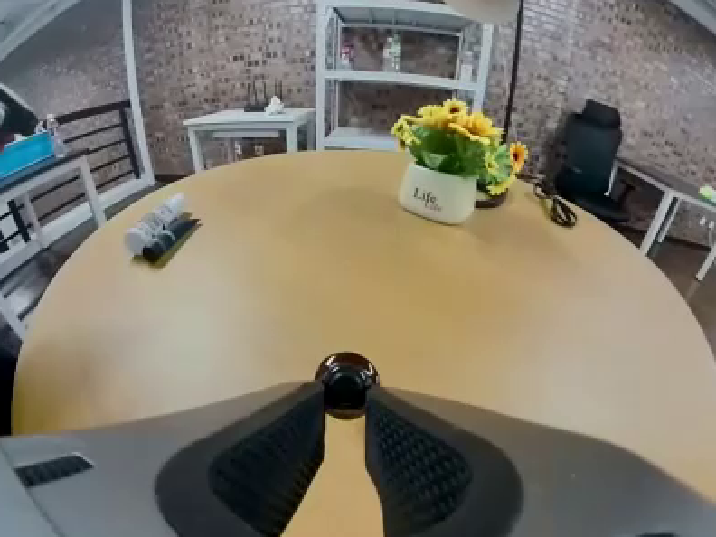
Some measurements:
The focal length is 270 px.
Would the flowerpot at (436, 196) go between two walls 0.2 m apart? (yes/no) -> Yes.
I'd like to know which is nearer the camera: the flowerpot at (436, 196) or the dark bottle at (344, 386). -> The dark bottle.
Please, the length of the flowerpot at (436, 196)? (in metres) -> Approx. 0.127 m.
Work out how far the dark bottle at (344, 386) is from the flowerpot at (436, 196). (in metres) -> Approx. 0.360 m.
